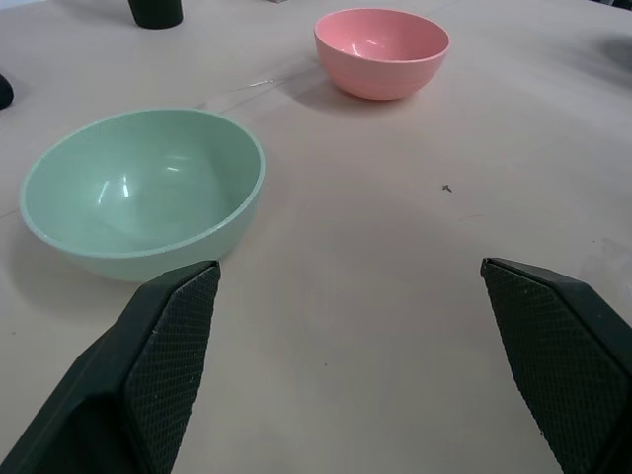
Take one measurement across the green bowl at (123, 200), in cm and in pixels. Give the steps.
True size: about 13.1 cm
Endpoints: (28, 229), (264, 158)
Size in pixels = sqrt((264 - 28)^2 + (229 - 158)^2) = 246 px
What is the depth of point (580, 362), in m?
0.065
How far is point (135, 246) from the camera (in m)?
0.253
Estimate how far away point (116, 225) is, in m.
0.260
